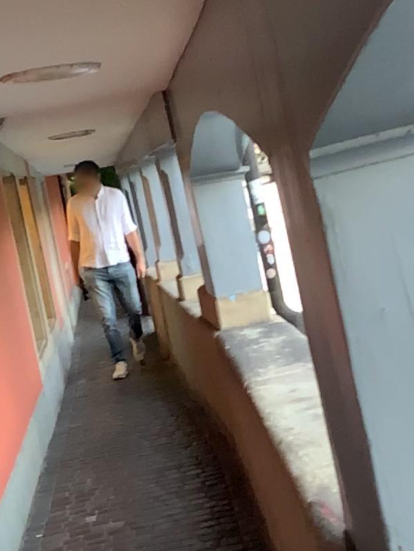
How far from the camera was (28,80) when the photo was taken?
427 cm

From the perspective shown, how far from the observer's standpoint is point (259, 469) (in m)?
3.83

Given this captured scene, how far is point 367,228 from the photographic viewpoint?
6.38ft

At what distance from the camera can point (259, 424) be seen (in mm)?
4082

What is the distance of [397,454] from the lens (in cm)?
202

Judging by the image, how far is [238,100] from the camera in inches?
96.4

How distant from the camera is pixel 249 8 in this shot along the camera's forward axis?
2.10 meters

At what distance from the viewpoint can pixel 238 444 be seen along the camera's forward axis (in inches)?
163

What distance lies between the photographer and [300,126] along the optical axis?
187 centimetres
